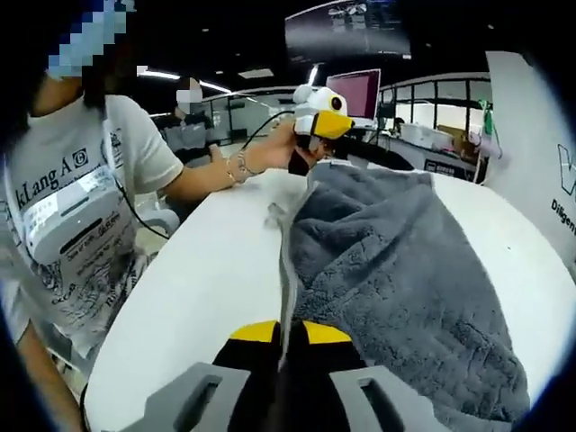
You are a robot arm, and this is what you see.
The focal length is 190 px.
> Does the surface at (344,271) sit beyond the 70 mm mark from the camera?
Yes
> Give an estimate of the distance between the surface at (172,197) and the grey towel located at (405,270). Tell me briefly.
Best guess: 458 mm.
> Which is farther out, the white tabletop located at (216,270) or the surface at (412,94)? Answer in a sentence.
The surface at (412,94) is further away.
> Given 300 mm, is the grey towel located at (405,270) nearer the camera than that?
Yes
